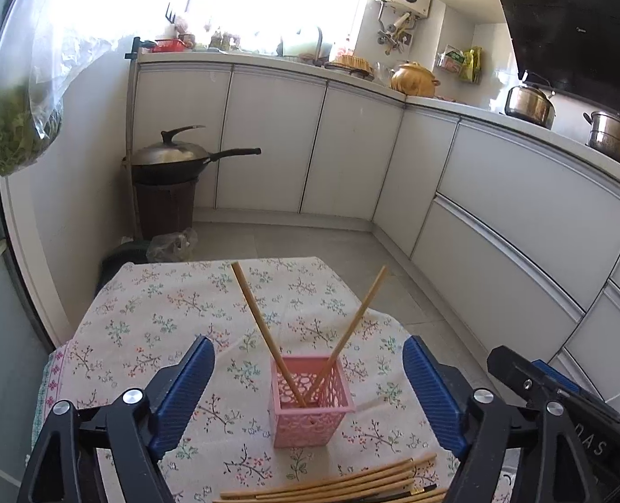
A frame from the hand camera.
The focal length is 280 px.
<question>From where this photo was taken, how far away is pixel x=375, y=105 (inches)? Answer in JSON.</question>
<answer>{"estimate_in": 44.6}</answer>
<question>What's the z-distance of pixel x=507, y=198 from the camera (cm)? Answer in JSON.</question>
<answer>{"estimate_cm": 68.4}</answer>
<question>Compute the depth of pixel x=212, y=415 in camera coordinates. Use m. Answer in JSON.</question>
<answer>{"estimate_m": 0.287}</answer>
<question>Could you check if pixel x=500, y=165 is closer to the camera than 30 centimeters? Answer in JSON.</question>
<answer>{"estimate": false}</answer>
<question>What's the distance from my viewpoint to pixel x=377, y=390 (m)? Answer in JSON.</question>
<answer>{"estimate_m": 0.365}</answer>
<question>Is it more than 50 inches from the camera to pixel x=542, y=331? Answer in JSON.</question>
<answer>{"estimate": false}</answer>
